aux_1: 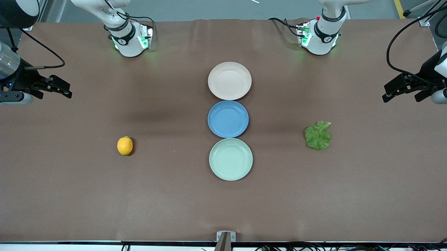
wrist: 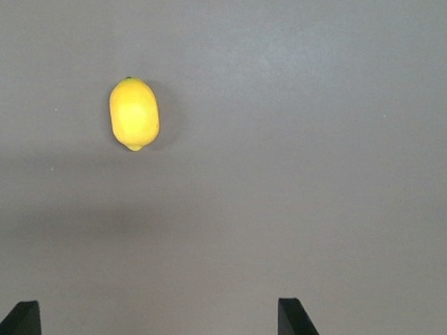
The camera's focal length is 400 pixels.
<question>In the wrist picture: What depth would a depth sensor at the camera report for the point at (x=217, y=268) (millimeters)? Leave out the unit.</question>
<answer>582</answer>
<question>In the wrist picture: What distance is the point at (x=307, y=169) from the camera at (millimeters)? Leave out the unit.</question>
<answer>567</answer>
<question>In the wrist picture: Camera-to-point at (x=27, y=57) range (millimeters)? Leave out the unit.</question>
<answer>509</answer>
